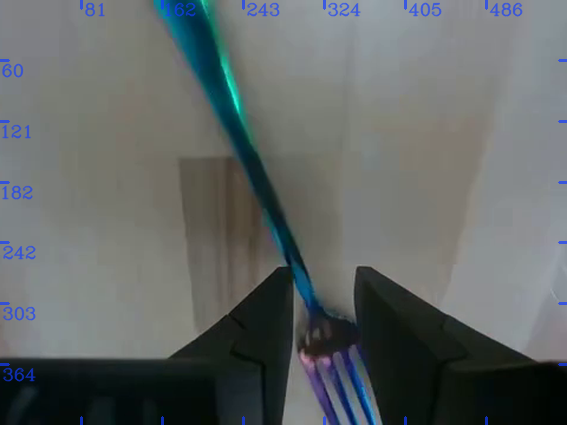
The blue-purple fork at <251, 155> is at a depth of 0.109 m.
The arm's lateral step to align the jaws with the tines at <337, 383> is 0.009 m right.
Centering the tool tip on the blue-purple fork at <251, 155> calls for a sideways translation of 0.021 m left.
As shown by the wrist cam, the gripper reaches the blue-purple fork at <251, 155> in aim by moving up.
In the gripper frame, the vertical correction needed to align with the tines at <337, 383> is 0.058 m down.
